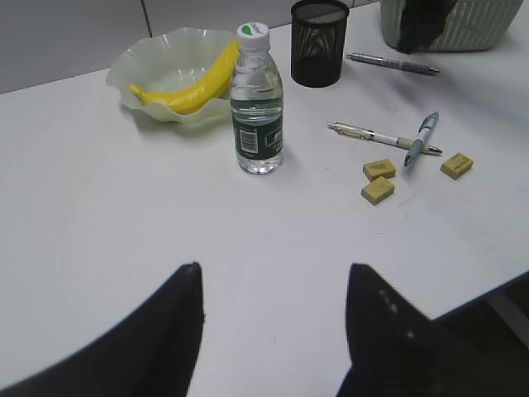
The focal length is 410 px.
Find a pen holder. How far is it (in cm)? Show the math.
Position in the image: (318, 45)
Edges: (291, 43), (344, 43)
Apparent span = 344 - 291 = 53 px
True span ≈ 7.6 cm
Distance = focal length * true span / apparent span = 410 * 7.6 / 53 = 58.8 cm
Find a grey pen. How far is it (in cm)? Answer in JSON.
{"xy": [393, 63], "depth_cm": 64.8}
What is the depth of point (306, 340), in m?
0.35
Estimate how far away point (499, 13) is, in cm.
61.4
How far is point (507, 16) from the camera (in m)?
0.62
